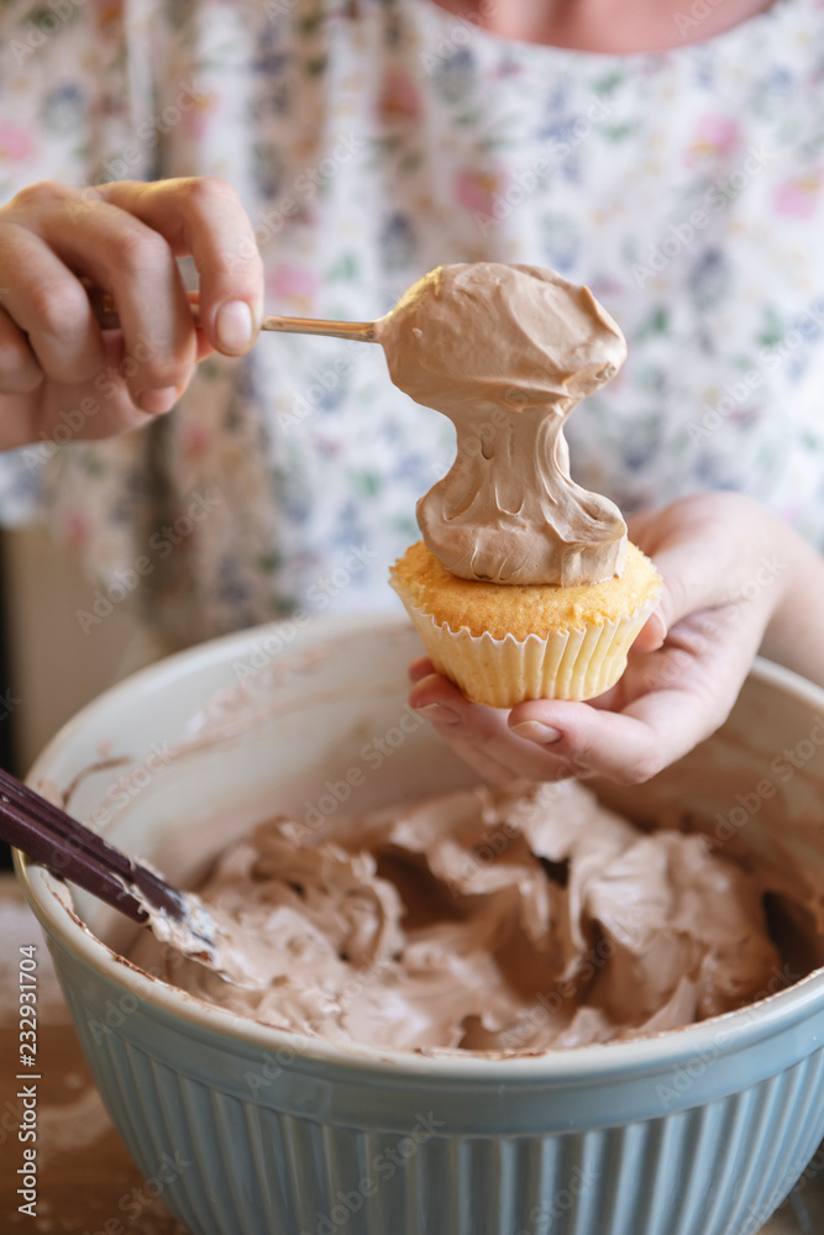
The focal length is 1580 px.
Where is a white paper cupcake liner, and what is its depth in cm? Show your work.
Position in the image: (529, 657)
Edge pixels: (430, 657), (625, 660)
Span in the image = sqrt((625 - 430)^2 + (660 - 657)^2) = 195 px
True span: about 5.4 cm
Distance = focal length * true span / span in the image = 1580 * 5.4 / 195 = 43.8 cm
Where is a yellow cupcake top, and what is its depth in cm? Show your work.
Position in the image: (519, 598)
Edge pixels: (393, 586), (652, 598)
Span in the image = sqrt((652 - 393)^2 + (598 - 586)^2) = 259 px
True span: about 7.0 cm
Distance = focal length * true span / span in the image = 1580 * 7.0 / 259 = 42.7 cm
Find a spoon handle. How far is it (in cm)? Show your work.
Position in the image: (269, 320)
Edge pixels: (92, 305), (376, 332)
Span in the image = sqrt((376 - 92)^2 + (332 - 305)^2) = 285 px
True span: about 7.7 cm
Distance = focal length * true span / span in the image = 1580 * 7.7 / 285 = 42.7 cm
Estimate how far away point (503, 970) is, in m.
0.495
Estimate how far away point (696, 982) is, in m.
0.464
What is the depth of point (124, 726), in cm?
50.3
